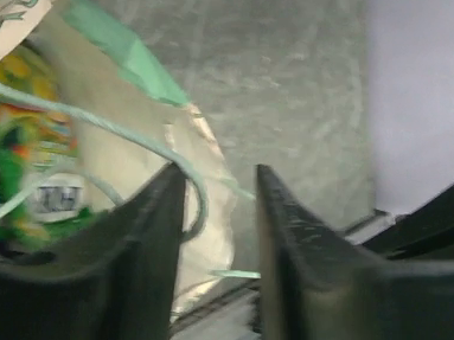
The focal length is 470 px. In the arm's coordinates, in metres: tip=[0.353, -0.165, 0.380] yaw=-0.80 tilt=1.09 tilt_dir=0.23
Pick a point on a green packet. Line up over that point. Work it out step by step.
Green packet: at (29, 139)
Where the gripper would land: (15, 142)
Error right in the image ≈ 0.008 m
Error up in the image ≈ 0.002 m
Image right, in the arm's axes = (cos(yaw), sin(yaw)) = (cos(-0.80), sin(-0.80)) = (0.697, -0.717)
Image up, in the arm's axes = (-sin(yaw), cos(yaw)) = (0.717, 0.697)
Move = error right · image right + error up · image up = 0.008 · (0.697, -0.717) + 0.002 · (0.717, 0.697) = (0.007, -0.004) m
New position = tip + move = (0.353, -0.165) + (0.007, -0.004) = (0.360, -0.169) m
Distance to move = √(0.007² + (-0.004)²) = 0.008 m
Already lined up (within 0.02 m)? 0.008 < 0.02, so yes
